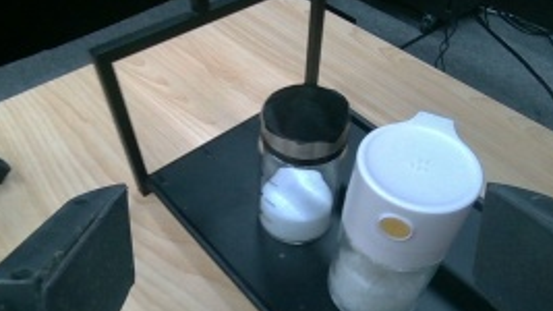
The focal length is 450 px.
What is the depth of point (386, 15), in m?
1.792
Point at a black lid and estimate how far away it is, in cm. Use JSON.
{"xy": [305, 112], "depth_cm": 27.4}
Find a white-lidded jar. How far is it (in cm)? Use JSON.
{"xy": [415, 189], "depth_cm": 20.4}
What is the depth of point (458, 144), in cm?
22.4
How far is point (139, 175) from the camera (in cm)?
36.6
